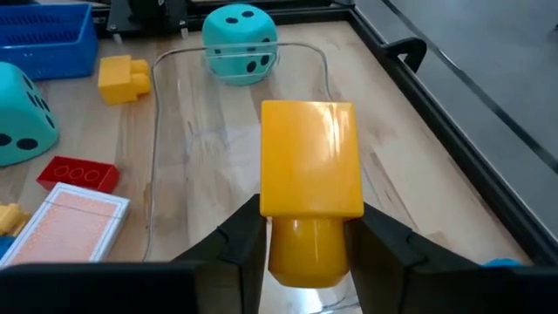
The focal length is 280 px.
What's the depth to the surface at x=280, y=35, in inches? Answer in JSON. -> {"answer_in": 20.2}
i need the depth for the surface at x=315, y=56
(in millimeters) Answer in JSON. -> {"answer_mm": 478}
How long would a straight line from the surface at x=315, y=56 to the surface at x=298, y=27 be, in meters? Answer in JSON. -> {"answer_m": 0.094}
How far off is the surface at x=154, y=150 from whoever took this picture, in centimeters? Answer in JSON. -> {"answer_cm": 33.7}
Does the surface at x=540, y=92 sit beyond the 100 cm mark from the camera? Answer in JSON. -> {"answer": true}
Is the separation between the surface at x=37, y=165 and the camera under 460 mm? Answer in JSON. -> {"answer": true}
